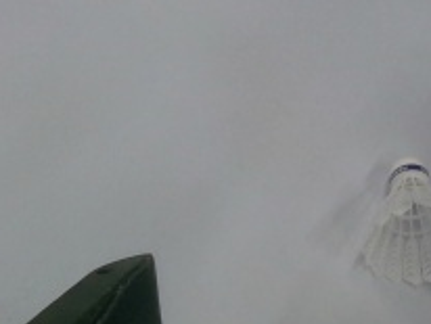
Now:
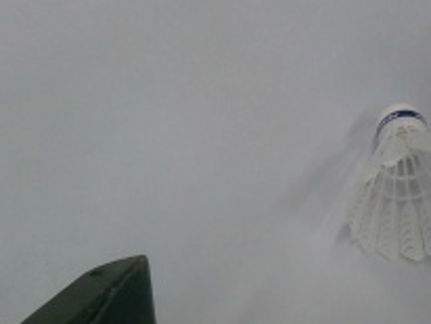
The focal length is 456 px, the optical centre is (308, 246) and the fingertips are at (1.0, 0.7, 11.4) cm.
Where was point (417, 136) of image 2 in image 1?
[420, 189]
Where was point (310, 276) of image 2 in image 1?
[331, 294]
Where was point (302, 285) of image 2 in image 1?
[325, 300]
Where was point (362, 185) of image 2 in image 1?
[376, 222]
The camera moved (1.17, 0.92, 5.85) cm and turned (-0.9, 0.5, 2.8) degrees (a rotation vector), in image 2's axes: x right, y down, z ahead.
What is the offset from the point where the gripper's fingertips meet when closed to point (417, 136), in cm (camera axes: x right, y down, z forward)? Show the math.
Same point in image 1: (420, 189)
Lens distortion: small
Corrected for the turn = (420, 189) rotated by (0.9, -0.5, -2.8) degrees = (413, 177)
Shift in y = 177 - 136 = 41 px
Pixels from centre = 177 - 246 = -69 px
Depth = (focal length * move down - pixels from centre * move ahead) / shift = (456 * 0.92 - (-69) * 5.85) / 41 = (419.52 - (-403.65)) / 41 = 823.17 / 41 = 20.1 cm
Right of the camera = (x - centre x) * depth / focal length = (417 - 308) * 20.1 / 456 = 4.8 cm
Down from the camera = (y - centre y) * depth / focal length = (136 - 246) * 20.1 / 456 = -4.8 cm
Offset = (right, down, depth) - fingertips = (4.8, -4.8, 20.1) - (1.0, 0.7, 11.4) = (3.8, -5.5, 8.7) cm
Between the fingers? no
